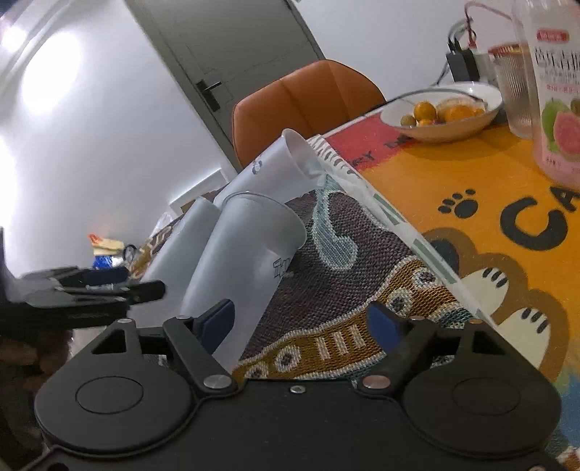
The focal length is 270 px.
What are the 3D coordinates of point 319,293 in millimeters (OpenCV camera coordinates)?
(17, 42, 212)

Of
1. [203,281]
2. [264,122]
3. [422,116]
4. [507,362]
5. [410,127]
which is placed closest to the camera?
[507,362]

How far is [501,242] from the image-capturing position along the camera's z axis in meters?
0.167

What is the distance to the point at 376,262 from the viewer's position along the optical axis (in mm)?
189

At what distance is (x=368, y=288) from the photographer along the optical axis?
0.610ft

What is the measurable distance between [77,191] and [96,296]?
6.635ft

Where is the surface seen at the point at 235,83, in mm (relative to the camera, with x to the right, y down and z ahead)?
(-383, -956, 1420)

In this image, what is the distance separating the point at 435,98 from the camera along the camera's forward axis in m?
0.357

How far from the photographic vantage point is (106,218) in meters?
1.647

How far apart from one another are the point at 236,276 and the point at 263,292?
26mm

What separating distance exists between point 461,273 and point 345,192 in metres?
0.147

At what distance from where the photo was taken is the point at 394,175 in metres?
0.308

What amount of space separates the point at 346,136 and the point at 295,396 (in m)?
0.494

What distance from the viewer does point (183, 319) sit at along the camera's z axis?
0.098 meters

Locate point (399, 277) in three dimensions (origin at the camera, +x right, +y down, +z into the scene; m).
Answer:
(0.065, 0.024, 0.166)

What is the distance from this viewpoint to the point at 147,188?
5.343 feet

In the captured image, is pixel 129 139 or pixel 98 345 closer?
pixel 98 345

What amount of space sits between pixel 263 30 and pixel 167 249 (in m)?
1.633

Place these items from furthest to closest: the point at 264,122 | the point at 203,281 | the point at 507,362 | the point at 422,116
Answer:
the point at 264,122, the point at 422,116, the point at 203,281, the point at 507,362

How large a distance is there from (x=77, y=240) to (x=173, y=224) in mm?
1847

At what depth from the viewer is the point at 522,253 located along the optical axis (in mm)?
150

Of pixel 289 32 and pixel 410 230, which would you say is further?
pixel 289 32

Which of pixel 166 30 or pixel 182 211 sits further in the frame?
pixel 182 211
